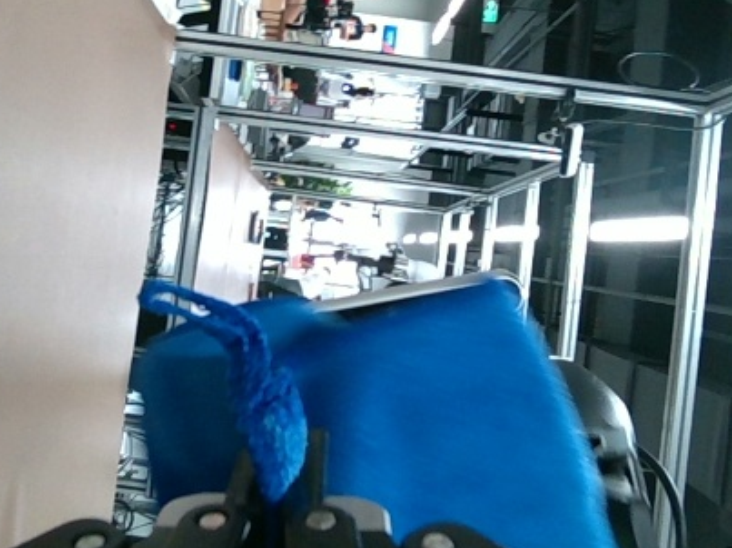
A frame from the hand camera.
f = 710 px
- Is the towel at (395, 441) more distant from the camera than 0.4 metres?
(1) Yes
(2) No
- 2
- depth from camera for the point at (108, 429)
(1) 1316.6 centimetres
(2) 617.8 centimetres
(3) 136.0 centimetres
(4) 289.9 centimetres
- 3
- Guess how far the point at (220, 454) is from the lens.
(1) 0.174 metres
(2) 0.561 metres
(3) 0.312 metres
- 1
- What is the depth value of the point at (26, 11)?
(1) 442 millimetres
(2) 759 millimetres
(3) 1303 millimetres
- 2
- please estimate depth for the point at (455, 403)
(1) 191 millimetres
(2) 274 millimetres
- 1
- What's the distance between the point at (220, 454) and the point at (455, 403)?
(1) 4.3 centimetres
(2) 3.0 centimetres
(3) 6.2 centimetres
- 3
